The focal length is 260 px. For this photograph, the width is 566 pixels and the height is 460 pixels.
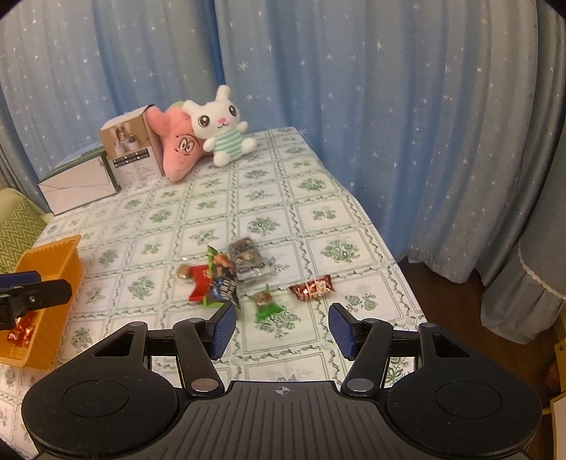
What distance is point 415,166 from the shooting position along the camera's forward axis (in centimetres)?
88.3

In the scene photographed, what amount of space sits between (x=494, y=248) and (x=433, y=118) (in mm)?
707

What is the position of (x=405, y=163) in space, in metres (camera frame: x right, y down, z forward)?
(0.440, -0.243, 0.866)

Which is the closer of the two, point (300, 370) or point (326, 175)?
point (300, 370)

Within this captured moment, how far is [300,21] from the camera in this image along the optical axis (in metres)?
0.608

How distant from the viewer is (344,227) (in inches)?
16.14

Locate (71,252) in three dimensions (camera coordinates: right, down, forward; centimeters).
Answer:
(-36.9, 3.3, 35.4)

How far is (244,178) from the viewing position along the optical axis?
564 mm

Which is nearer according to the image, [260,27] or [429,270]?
[260,27]

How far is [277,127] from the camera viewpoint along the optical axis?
2.608ft

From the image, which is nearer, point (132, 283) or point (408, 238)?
point (132, 283)

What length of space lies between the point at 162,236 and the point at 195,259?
103 mm

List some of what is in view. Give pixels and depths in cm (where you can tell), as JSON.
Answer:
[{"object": "green-wrapped candy", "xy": [266, 305], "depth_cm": 30.7}, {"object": "red packet", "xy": [199, 283], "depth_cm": 33.0}, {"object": "copper-foil candy", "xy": [312, 288], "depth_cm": 31.2}, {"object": "grey packet", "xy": [247, 261], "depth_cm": 35.1}, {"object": "orange tray", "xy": [52, 276]}]

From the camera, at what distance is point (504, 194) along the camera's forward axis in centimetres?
75.7

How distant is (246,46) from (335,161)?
49.5 centimetres

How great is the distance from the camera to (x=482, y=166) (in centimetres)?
77.4

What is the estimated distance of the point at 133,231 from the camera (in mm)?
472

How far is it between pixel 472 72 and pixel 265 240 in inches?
34.79
